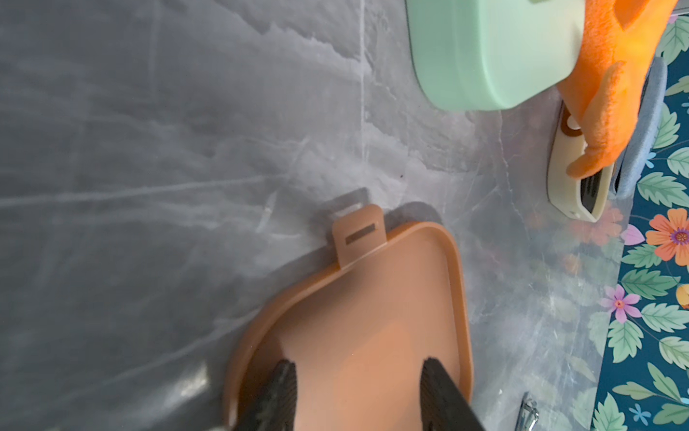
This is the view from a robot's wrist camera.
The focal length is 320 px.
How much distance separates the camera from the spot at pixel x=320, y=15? Approx. 9.0 centimeters
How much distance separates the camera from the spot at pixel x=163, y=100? Approx. 7.2 centimeters
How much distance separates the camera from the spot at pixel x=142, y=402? Approx. 8.2 centimeters
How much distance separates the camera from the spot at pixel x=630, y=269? Approx. 56.5 centimeters
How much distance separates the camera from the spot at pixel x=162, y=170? Approx. 7.4 centimeters
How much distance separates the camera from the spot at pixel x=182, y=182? Approx. 7.7 centimeters
